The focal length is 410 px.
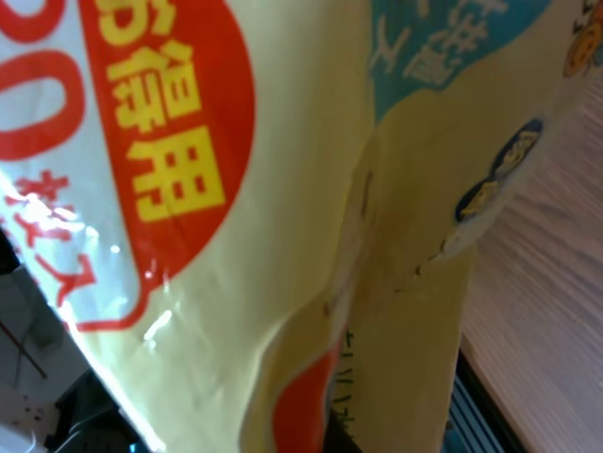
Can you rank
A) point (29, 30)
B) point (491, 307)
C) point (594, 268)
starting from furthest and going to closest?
point (491, 307) > point (594, 268) > point (29, 30)

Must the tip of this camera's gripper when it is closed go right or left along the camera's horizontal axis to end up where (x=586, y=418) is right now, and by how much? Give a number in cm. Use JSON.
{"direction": "right", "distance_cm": 21.3}

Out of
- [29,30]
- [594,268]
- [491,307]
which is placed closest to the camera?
[29,30]

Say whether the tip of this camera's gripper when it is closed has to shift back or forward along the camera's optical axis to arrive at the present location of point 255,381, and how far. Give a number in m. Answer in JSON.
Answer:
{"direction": "back", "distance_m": 0.036}

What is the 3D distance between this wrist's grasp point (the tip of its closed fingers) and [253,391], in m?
0.039

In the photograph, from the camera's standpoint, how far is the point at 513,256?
0.352m

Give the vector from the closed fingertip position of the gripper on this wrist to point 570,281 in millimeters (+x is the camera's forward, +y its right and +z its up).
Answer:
(210, 198, -4)

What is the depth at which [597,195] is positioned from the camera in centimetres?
27.6

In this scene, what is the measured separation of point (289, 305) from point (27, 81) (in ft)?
0.157

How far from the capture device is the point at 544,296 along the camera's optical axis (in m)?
0.329

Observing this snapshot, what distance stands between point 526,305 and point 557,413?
8.4 centimetres

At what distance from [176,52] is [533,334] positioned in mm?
374

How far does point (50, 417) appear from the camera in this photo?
1.341 ft

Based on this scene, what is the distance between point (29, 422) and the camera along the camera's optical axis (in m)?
0.390

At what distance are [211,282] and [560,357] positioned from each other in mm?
349

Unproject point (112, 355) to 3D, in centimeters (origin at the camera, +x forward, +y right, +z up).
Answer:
(5.8, -2.8, -1.9)

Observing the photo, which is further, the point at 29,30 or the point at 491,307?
the point at 491,307

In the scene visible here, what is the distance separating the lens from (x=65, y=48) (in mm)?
50

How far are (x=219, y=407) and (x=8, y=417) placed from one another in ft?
1.505

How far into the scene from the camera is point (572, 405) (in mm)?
323

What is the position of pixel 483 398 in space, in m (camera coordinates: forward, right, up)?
(0.424, 0.179, -0.171)

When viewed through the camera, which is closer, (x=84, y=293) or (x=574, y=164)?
(x=84, y=293)

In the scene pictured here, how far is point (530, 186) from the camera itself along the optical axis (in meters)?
0.323

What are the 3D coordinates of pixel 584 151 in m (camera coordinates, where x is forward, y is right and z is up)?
(0.279, 0.180, 0.048)

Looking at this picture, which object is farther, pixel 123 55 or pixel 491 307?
pixel 491 307

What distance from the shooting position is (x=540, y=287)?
0.332m

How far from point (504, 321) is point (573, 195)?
0.438 ft
